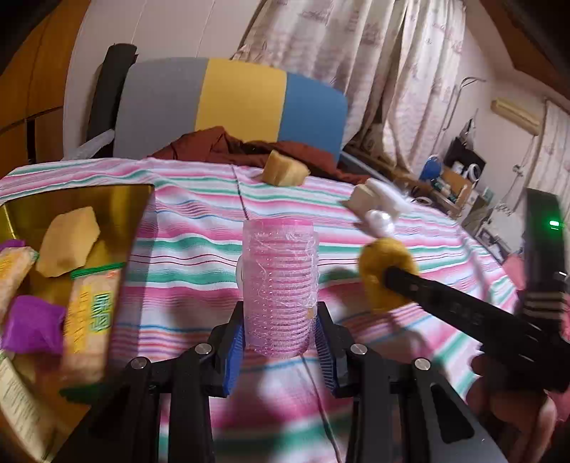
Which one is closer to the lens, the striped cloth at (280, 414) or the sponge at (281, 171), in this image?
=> striped cloth
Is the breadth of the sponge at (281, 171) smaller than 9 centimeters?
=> Yes.
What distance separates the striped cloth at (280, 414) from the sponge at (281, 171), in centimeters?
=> 35.1
